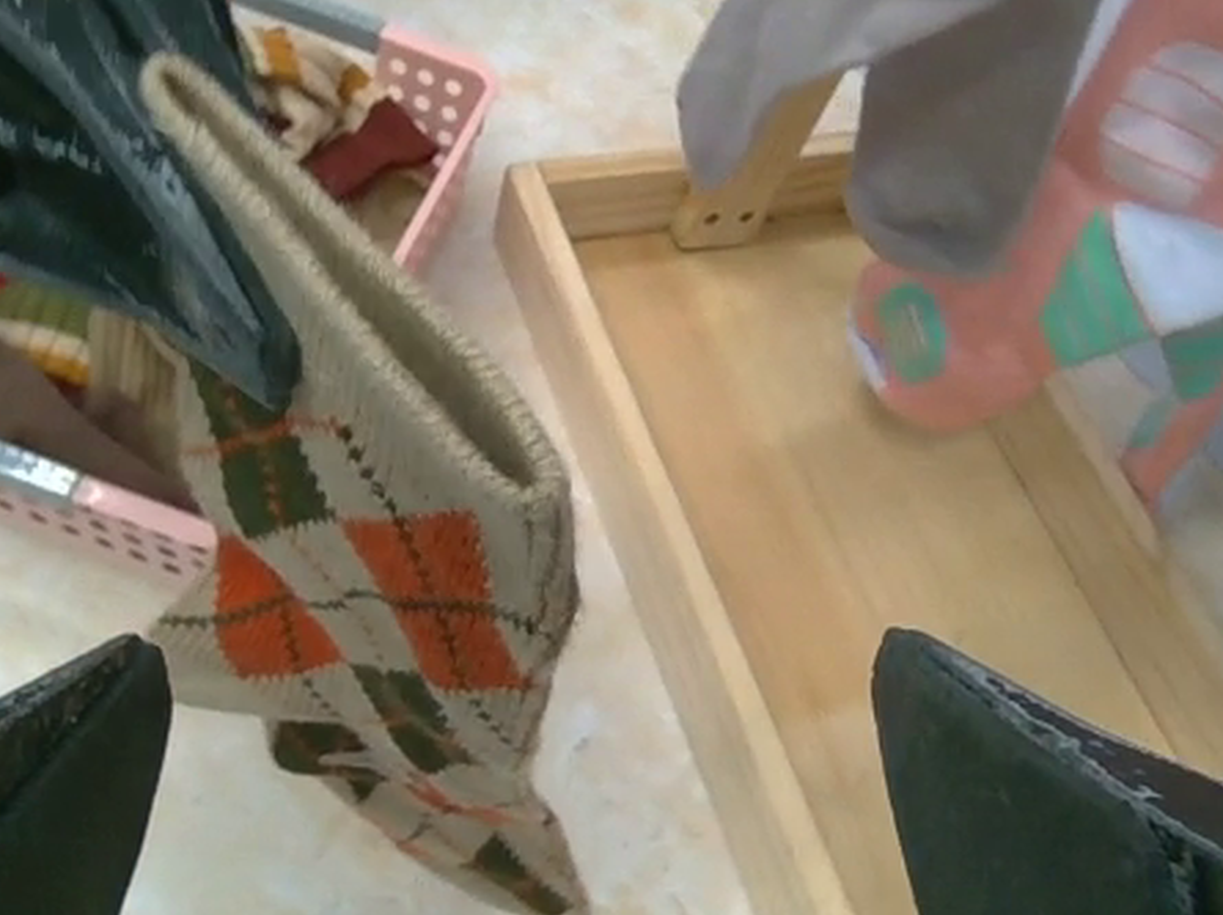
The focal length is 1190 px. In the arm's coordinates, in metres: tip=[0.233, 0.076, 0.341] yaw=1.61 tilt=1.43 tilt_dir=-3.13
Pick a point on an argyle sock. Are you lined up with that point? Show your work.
Argyle sock: at (375, 622)
Going straight down, the gripper lands at: (519, 663)
Offset right in the picture ≈ -0.017 m
Offset up in the picture ≈ 0.016 m
Picture right, in the arm's axes = (cos(yaw), sin(yaw)) = (cos(1.61), sin(1.61)) = (-0.039, 0.999)
Picture up, in the arm's axes = (-sin(yaw), cos(yaw)) = (-0.999, -0.039)
Move = offset right × picture right + offset up × picture up = -0.017 × (-0.039, 0.999) + 0.016 × (-0.999, -0.039) = (-0.015, -0.018) m
Target = tip + move = (0.233, 0.076) + (-0.015, -0.018) = (0.218, 0.058) m
Distance to move = √((-0.015)² + (-0.018)²) = 0.023 m
Lined up (within 0.02 m)? 0.023 ≥ 0.02, so no
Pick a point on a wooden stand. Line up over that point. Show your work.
Wooden stand: at (820, 526)
Going straight down, the gripper lands at: (519, 663)
Offset right in the picture ≈ 0.204 m
Offset up in the picture ≈ 0.231 m
Picture right, in the arm's axes = (cos(yaw), sin(yaw)) = (cos(1.61), sin(1.61)) = (-0.039, 0.999)
Picture up, in the arm's axes = (-sin(yaw), cos(yaw)) = (-0.999, -0.039)
Move = offset right × picture right + offset up × picture up = 0.204 × (-0.039, 0.999) + 0.231 × (-0.999, -0.039) = (-0.239, 0.195) m
Target = tip + move = (0.233, 0.076) + (-0.239, 0.195) = (-0.006, 0.271) m
Distance to move = √((-0.239)² + 0.195²) = 0.308 m
Lined up before the move (within 0.02 m)? 0.308 ≥ 0.02, so no
